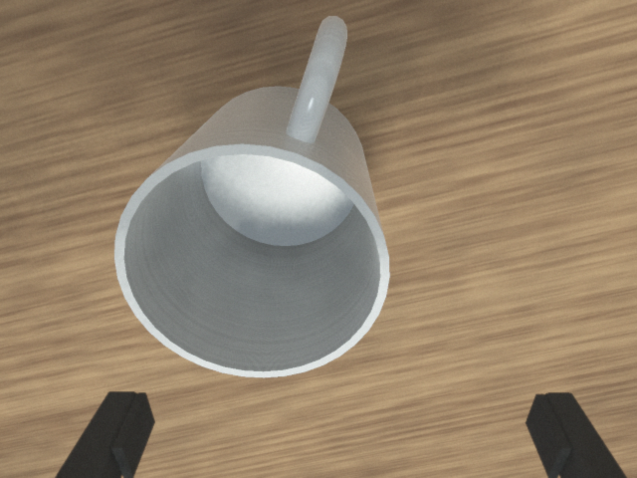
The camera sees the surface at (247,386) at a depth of 31.2 centimetres.
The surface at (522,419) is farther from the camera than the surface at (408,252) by 6.4 centimetres.
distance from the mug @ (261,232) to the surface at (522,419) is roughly 24.1 centimetres
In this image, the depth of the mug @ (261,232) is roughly 25.1 centimetres.
